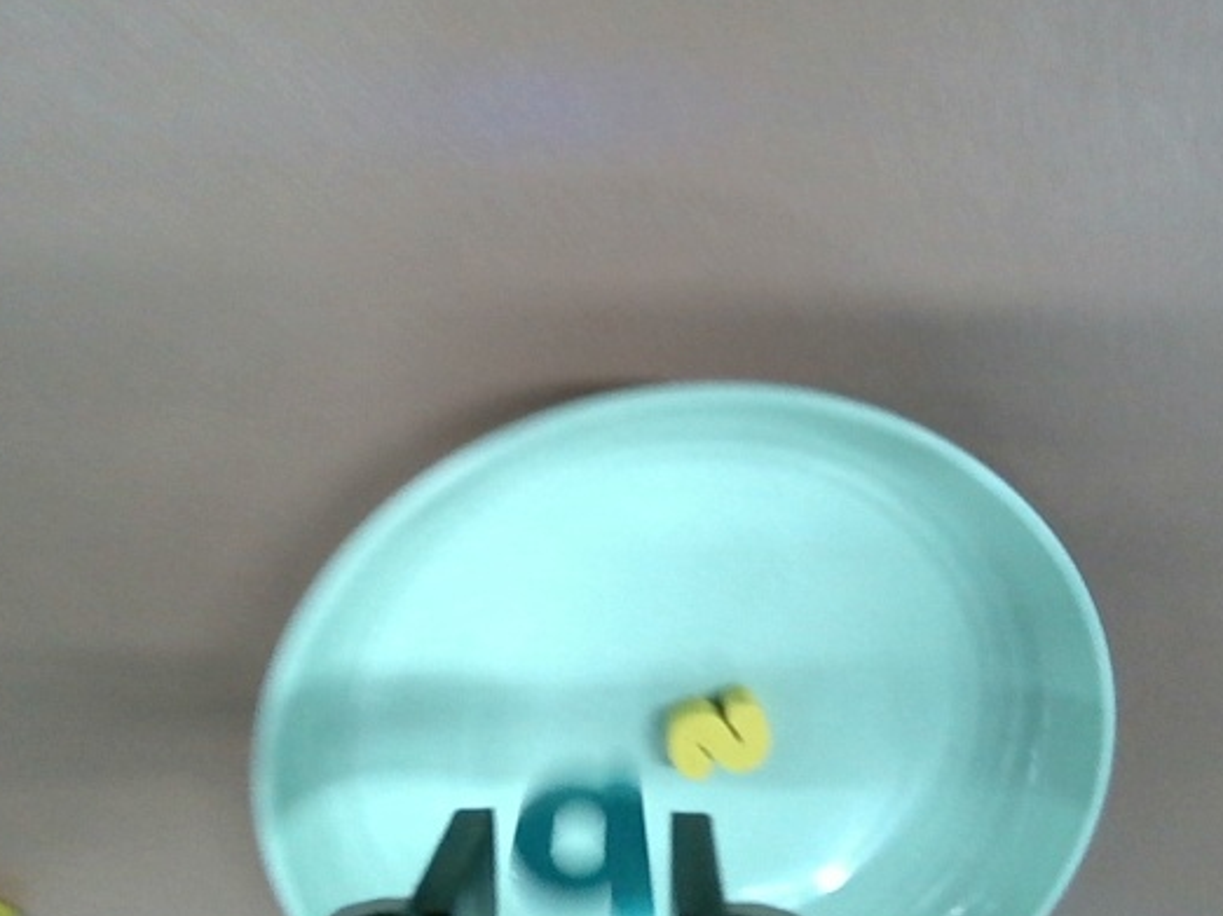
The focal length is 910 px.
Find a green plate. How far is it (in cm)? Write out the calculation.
Position in the image: (636, 551)
Edges: (264, 860), (1083, 589)
Size in pixels = √((1083 - 264)² + (860 - 589)²) = 863 px
Physical size ≈ 19.1 cm
Depth = focal length × physical size / size in pixels = 910 × 19.1 / 863 = 20.1 cm
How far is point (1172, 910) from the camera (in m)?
0.273
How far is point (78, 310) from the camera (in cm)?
18.3
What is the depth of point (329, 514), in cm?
20.3
